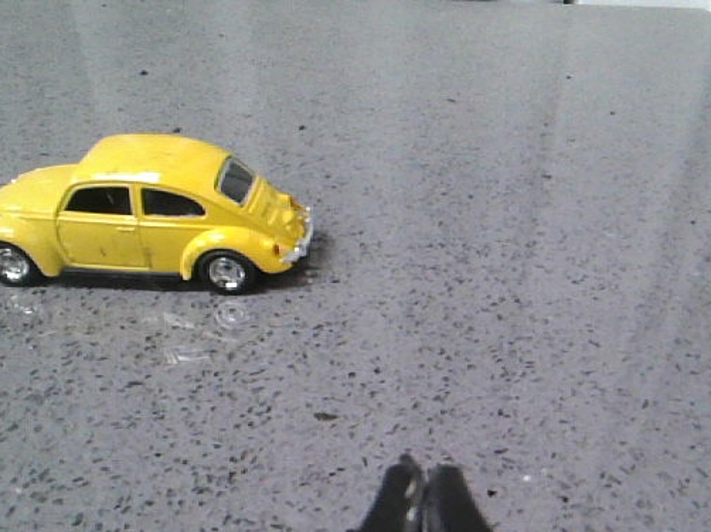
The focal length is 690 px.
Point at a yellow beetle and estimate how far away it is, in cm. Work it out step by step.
Pixel: (157, 204)
Edges: (138, 270), (144, 134)
Apparent size = √((144 - 138)² + (270 - 134)²) = 136 px
Physical size ≈ 4.5 cm
Depth = focal length × physical size / apparent size = 690 × 4.5 / 136 = 22.8 cm
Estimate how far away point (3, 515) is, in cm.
15.7
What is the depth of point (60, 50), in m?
0.422
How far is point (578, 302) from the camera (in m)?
0.236
